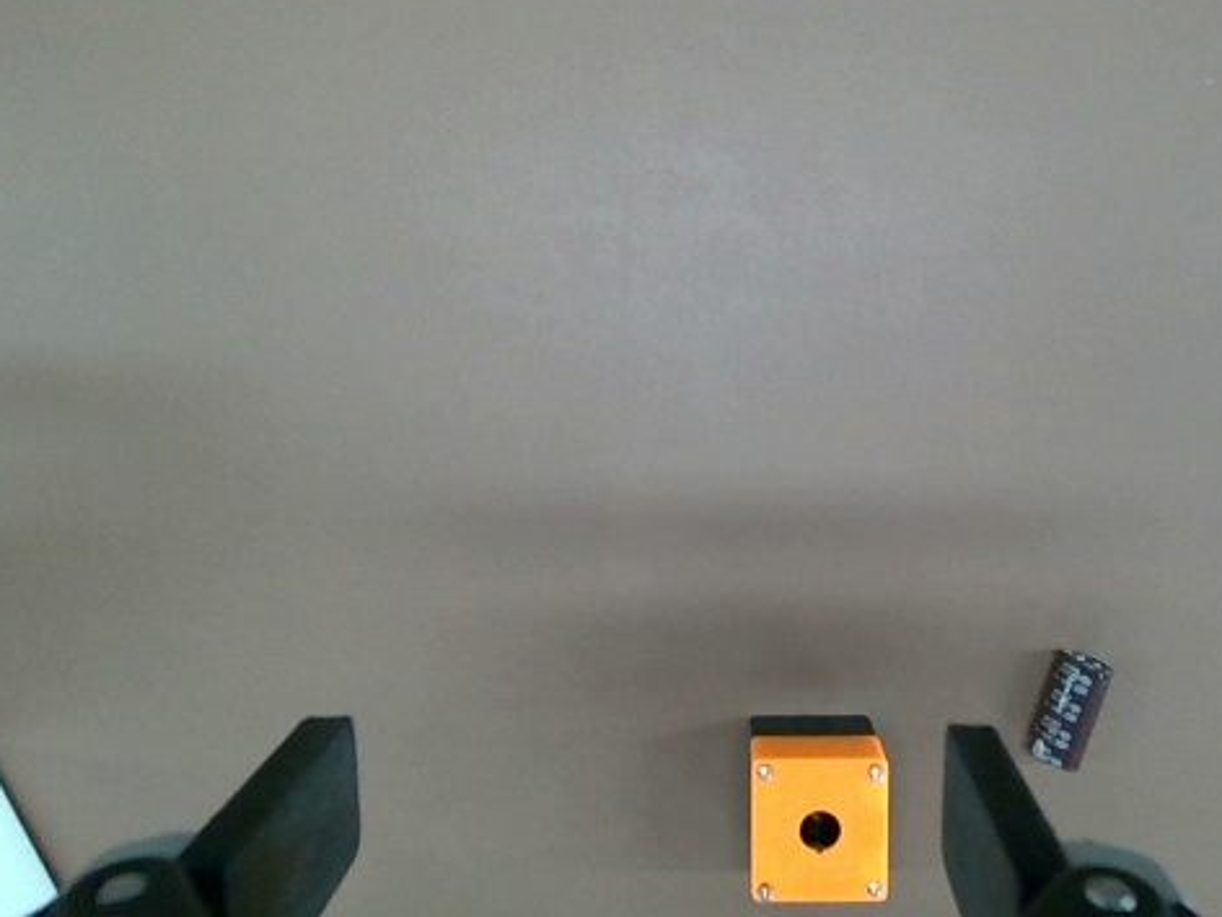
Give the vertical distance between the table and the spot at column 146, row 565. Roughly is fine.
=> approximately 0 centimetres
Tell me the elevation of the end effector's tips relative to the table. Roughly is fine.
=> approximately 42 centimetres
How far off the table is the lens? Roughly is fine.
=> approximately 58 centimetres
